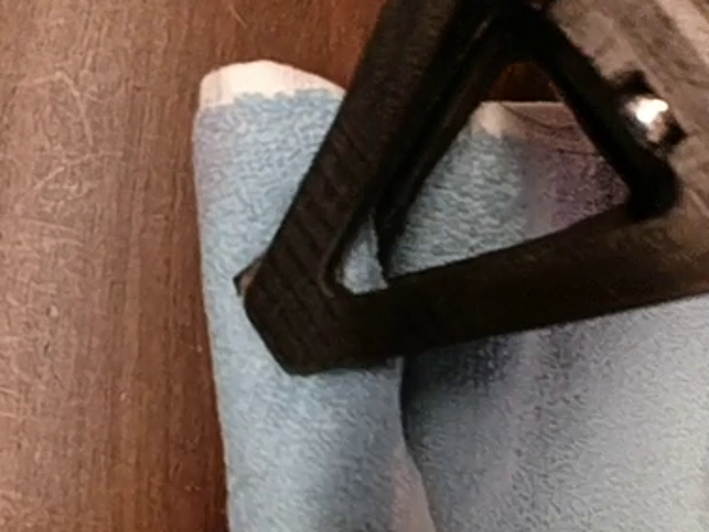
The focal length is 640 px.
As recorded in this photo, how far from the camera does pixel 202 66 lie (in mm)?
127

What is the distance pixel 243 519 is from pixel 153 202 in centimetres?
6.5

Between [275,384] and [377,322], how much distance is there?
0.82 inches

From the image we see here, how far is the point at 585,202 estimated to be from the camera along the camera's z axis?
12.9 centimetres

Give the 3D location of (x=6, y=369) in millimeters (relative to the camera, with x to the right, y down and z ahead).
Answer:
(-70, 20, 115)

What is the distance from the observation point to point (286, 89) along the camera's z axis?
101mm

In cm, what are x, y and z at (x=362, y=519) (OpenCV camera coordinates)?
(0.2, 4.0, 9.5)

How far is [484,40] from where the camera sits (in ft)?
0.259

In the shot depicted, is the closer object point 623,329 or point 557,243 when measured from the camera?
point 557,243

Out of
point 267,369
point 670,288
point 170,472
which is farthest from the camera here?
point 170,472

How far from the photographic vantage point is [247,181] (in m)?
0.099

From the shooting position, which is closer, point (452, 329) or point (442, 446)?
point (452, 329)

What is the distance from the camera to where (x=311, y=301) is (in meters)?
0.092

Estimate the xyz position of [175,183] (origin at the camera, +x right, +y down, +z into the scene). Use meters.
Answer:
(-0.036, -0.017, 0.124)

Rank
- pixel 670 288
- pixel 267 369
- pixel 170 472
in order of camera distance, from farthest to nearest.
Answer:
1. pixel 170 472
2. pixel 267 369
3. pixel 670 288

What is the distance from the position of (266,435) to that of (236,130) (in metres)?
0.049

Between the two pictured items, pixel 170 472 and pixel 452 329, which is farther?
pixel 170 472

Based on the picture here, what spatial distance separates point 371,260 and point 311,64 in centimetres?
5.9

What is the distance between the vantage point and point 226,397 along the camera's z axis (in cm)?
9.9

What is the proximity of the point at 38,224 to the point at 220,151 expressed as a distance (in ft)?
0.152

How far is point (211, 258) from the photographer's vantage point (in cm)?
10.1

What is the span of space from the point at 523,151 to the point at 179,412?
0.087 meters

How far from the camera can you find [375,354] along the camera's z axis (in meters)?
0.088
